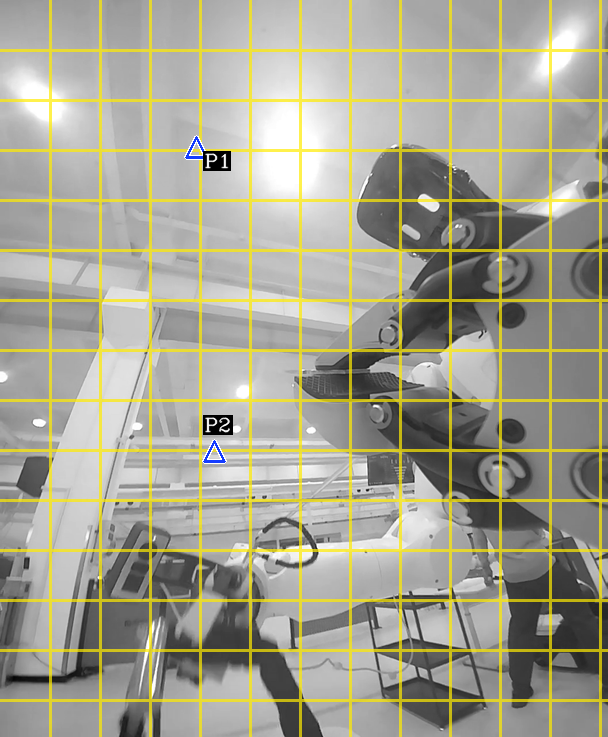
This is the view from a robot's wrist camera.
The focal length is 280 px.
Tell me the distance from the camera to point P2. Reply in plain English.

The camera sees point P2 at a depth of 4.94m.

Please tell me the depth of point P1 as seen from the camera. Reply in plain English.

The distance between the camera and point P1 comes out to 3.48m.

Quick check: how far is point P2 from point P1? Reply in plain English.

Measured point to point, point P2 and point P1 are 4.64m apart.

